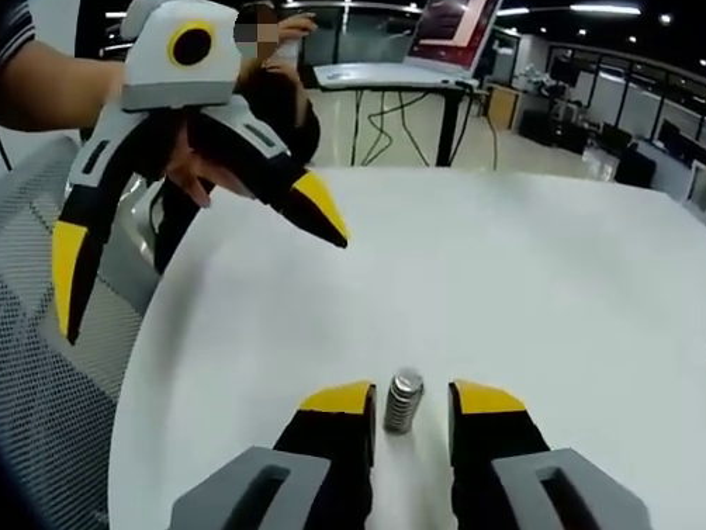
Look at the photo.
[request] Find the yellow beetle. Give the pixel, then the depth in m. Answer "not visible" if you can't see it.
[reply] not visible
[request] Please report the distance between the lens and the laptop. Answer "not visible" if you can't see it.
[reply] Roughly 0.39 metres
